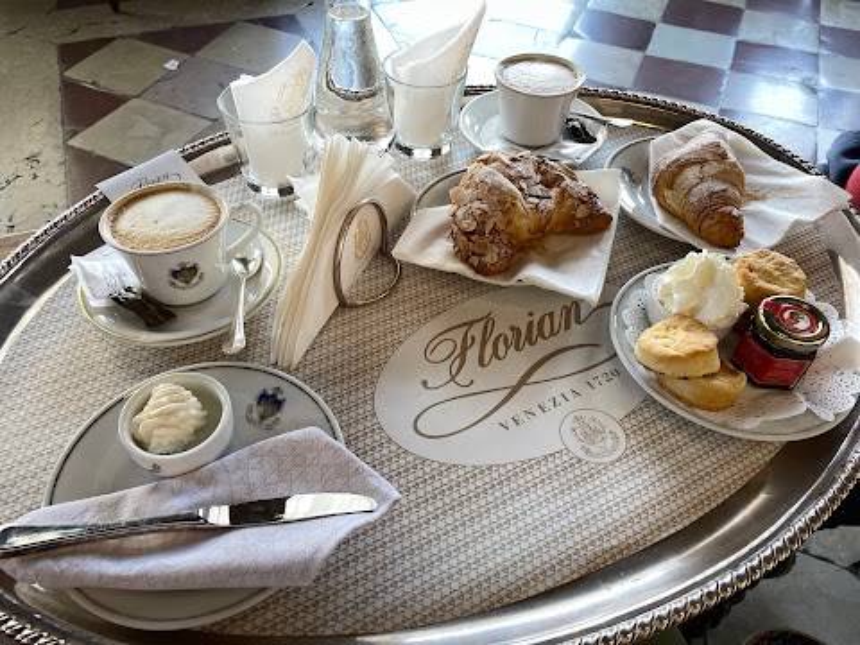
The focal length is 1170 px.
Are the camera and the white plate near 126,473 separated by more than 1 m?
No
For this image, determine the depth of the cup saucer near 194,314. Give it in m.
I'd say 0.86 m.
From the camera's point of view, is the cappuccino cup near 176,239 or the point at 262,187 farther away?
Farther: the point at 262,187
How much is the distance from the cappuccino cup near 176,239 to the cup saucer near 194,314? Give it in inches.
About 2 in.
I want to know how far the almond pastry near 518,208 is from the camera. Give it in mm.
Approximately 895 mm.
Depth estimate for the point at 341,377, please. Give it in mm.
I'd say 845 mm.
